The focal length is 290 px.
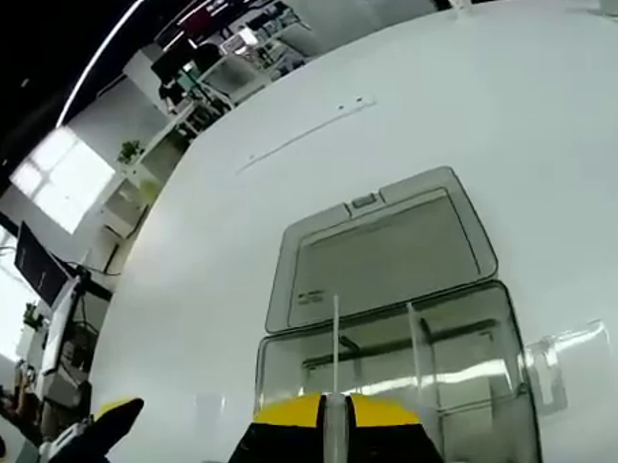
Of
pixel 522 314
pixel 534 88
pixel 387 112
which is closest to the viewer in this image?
pixel 522 314

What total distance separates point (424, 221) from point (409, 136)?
159mm

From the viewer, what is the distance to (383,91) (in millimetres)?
441

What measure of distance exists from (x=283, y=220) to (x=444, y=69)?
0.370 metres

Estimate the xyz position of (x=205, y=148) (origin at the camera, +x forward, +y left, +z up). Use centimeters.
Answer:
(90.1, 34.8, 28.7)

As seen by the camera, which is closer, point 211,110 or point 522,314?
point 522,314

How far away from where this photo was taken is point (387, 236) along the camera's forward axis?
0.737 ft

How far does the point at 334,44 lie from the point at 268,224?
0.910 m

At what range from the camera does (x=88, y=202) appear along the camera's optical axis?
3.871 m

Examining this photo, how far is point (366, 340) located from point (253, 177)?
0.379 meters

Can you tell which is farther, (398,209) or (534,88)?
(534,88)

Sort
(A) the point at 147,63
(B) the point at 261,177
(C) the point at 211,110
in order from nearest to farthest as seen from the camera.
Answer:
(B) the point at 261,177 < (C) the point at 211,110 < (A) the point at 147,63

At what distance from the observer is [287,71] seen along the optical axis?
83.26 inches

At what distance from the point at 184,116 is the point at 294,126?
3.760 metres

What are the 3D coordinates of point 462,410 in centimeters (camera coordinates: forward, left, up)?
(12.9, -9.2, -10.5)

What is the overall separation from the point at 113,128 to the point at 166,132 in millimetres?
2128

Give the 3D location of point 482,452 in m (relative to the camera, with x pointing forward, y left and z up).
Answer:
(0.104, -0.099, -0.124)

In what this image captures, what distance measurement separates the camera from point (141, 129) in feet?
15.939

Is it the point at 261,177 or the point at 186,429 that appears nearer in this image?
the point at 186,429

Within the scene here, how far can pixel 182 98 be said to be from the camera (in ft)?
12.813

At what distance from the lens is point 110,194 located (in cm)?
394.4

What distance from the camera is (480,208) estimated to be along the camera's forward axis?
0.688 ft

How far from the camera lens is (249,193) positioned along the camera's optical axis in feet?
1.509
